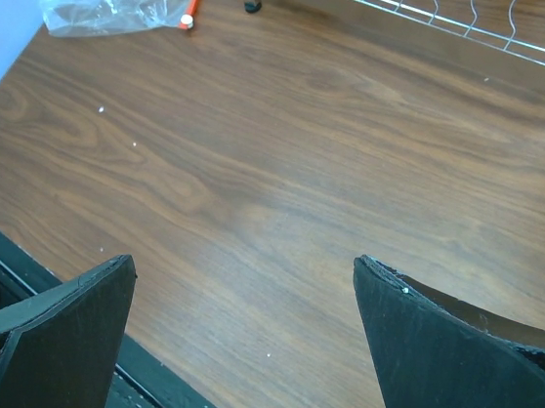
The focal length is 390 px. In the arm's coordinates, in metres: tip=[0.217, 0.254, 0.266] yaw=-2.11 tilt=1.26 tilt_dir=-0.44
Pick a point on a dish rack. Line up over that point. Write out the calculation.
Dish rack: pixel (483, 24)
Spot straight below the gripper: (317, 325)
Offset right in the image ≈ 0.206 m
Offset up in the image ≈ 0.312 m
Image right, in the arm's axes = (cos(yaw), sin(yaw)) = (cos(-2.11), sin(-2.11)) = (-0.513, -0.858)
Image up, in the arm's axes = (-sin(yaw), cos(yaw)) = (0.858, -0.513)
Move = offset right × image right + offset up × image up = 0.206 × (-0.513, -0.858) + 0.312 × (0.858, -0.513) = (0.162, -0.337) m
Goal = tip + move = (0.217, 0.254) + (0.162, -0.337) = (0.379, -0.083) m
Length of the move = √(0.162² + (-0.337)²) = 0.374 m
Lined up to begin with (within 0.02 m)? 0.374 ≥ 0.02, so no
